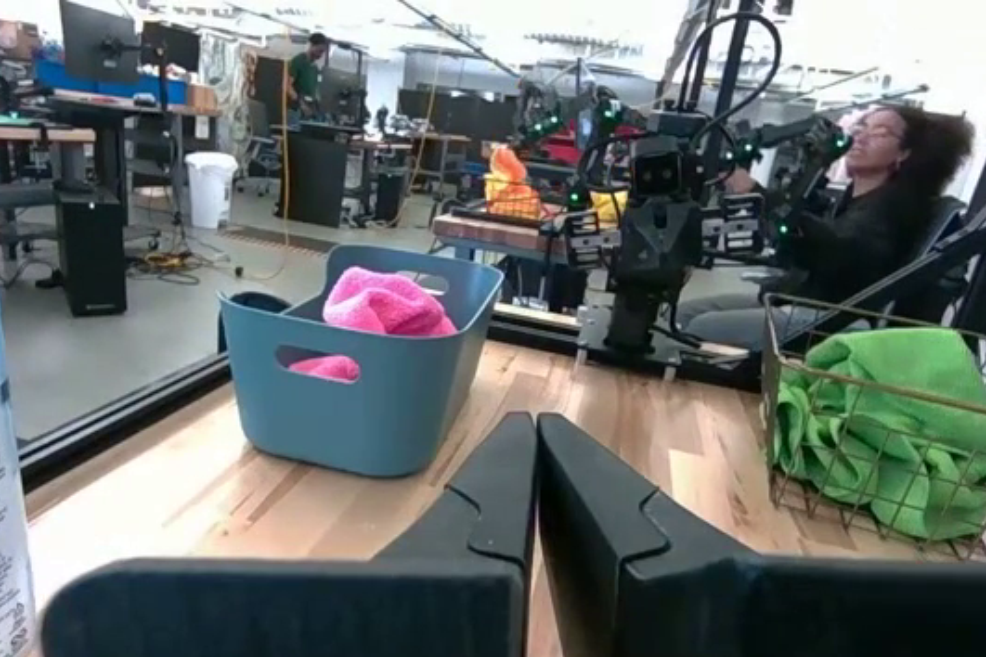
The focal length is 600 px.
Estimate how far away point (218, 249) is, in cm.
478.1
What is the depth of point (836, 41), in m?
4.472
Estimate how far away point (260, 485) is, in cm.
42.3
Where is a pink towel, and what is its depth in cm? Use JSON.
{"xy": [379, 303], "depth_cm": 50.9}
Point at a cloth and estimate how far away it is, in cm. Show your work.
Position in the image: (908, 455)
Edges: (857, 504), (941, 329)
Span in the image = sqrt((941 - 857)**2 + (504 - 329)**2) = 194 px
Physical span ~ 16.4 cm
Distance from the camera = focal length * physical span / span in the image = 600 * 16.4 / 194 = 50.7 cm
